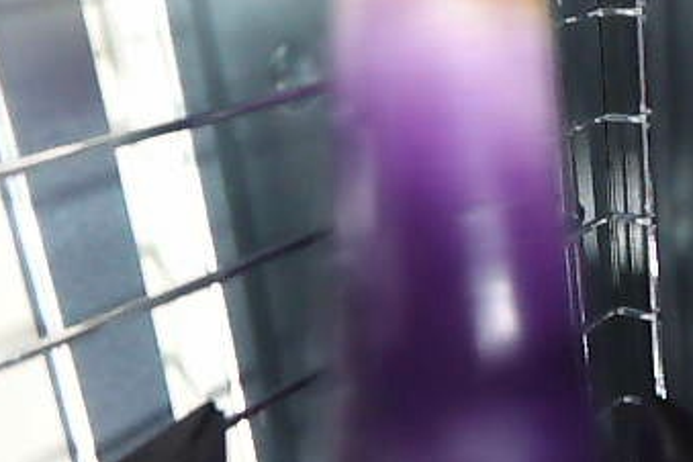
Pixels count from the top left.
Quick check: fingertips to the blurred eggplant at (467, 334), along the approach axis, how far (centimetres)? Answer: 2.1
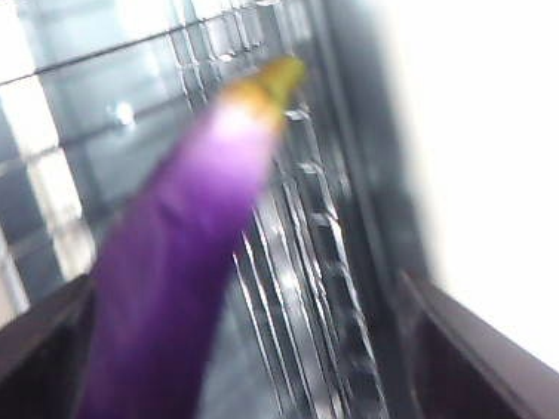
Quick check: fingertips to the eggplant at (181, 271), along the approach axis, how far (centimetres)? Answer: 5.0
